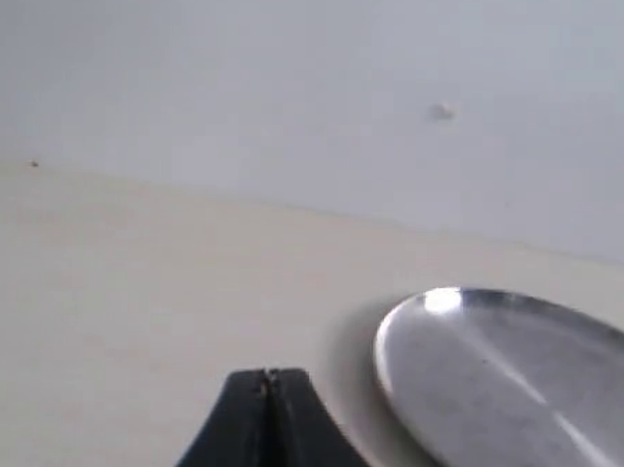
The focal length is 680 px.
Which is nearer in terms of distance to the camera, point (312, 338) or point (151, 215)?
point (312, 338)

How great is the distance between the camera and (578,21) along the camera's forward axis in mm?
634

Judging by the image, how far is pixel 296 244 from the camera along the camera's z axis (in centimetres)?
64.5

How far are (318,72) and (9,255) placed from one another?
0.325m

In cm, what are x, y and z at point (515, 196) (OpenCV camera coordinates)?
(20.3, -3.8, 71.0)

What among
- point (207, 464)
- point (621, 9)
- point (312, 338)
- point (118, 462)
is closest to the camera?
point (207, 464)

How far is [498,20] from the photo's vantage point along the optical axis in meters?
0.633

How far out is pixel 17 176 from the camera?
0.658m

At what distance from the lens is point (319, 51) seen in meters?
0.645

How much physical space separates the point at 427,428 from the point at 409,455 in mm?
29

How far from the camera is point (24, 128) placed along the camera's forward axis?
2.215 ft

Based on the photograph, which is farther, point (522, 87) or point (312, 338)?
point (522, 87)

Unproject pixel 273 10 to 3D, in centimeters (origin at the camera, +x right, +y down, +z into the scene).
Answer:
(-3.5, -20.5, 62.8)

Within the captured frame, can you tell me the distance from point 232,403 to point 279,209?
610mm

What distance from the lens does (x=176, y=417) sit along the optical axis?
406mm

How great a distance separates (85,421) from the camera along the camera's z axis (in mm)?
387

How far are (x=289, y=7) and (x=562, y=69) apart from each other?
257 millimetres

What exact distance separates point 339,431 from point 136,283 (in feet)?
1.510

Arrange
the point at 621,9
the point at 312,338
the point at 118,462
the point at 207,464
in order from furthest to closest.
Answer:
1. the point at 621,9
2. the point at 312,338
3. the point at 118,462
4. the point at 207,464

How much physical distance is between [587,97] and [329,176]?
0.250m

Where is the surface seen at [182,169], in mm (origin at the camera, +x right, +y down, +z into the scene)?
(-134, -66, 698)

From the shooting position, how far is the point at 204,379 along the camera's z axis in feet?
1.458

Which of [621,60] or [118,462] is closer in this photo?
[118,462]
